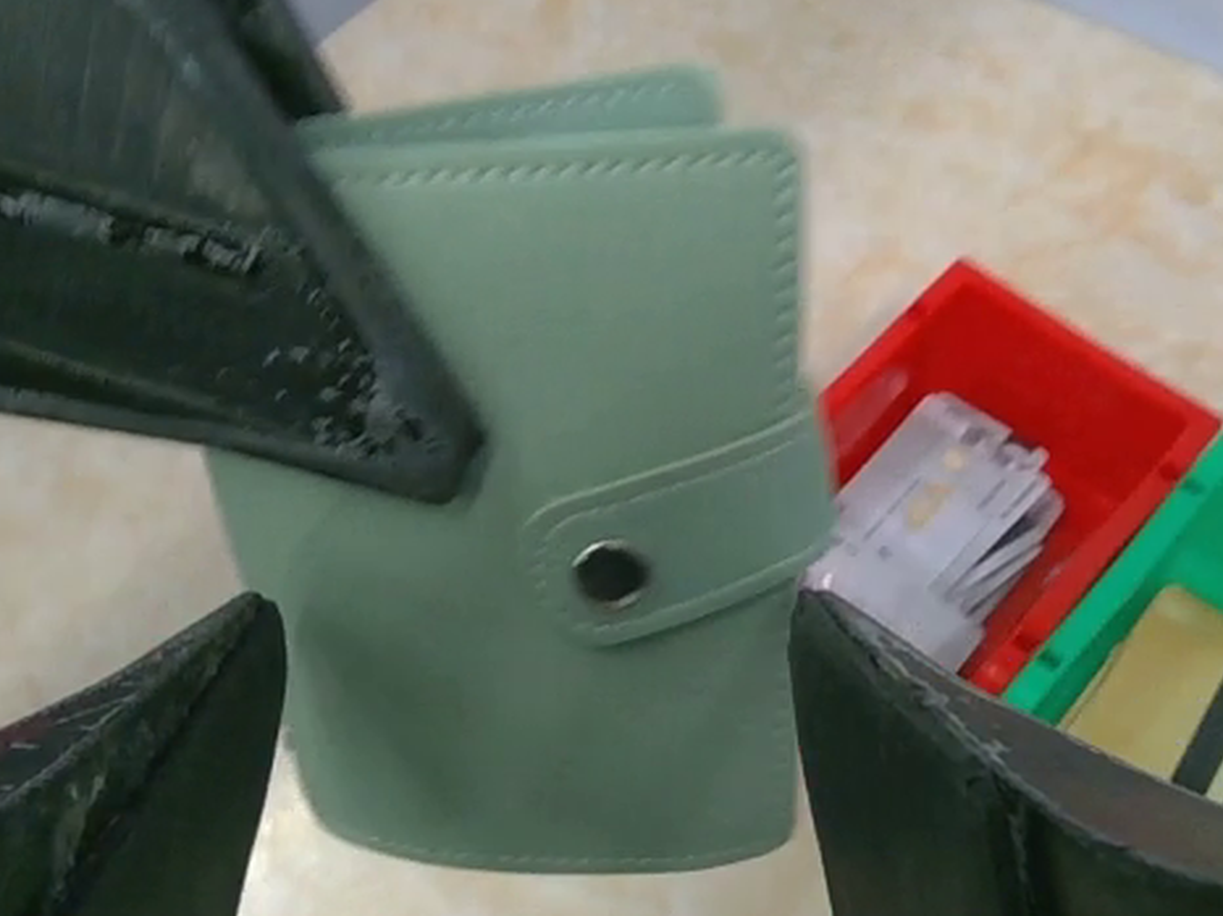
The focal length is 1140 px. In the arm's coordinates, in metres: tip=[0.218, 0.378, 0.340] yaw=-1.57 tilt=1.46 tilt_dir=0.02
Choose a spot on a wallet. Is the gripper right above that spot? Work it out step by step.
Wallet: at (539, 623)
Going straight down, the gripper lands at: (537, 615)
Gap right in the image ≈ 0.000 m
Gap up in the image ≈ 0.000 m
Image right, in the arm's axes = (cos(yaw), sin(yaw)) = (cos(-1.57), sin(-1.57)) = (0.001, -1.000)
Image up, in the arm's axes = (-sin(yaw), cos(yaw)) = (1.000, 0.001)
Move = gap right · image right + gap up · image up = 0.000 · (0.001, -1.000) + 0.000 · (1.000, 0.001) = (0.000, 0.000) m
Target = tip + move = (0.218, 0.378) + (0.000, 0.000) = (0.218, 0.378) m
Distance to move = √(0.000² + 0.000²) = 0.000 m
Lined up (within 0.02 m)? 0.000 < 0.02, so yes
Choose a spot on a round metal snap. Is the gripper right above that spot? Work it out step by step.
Round metal snap: at (610, 568)
Going straight down, the gripper lands at: (537, 615)
Gap right in the image ≈ 0.010 m
Gap up in the image ≈ 0.004 m
Image right, in the arm's axes = (cos(yaw), sin(yaw)) = (cos(-1.57), sin(-1.57)) = (0.001, -1.000)
Image up, in the arm's axes = (-sin(yaw), cos(yaw)) = (1.000, 0.001)
Move = gap right · image right + gap up · image up = 0.010 · (0.001, -1.000) + 0.004 · (1.000, 0.001) = (0.004, -0.010) m
Target = tip + move = (0.218, 0.378) + (0.004, -0.010) = (0.222, 0.368) m
Distance to move = √(0.004² + (-0.010)²) = 0.011 m
Lined up (within 0.02 m)? 0.011 < 0.02, so yes
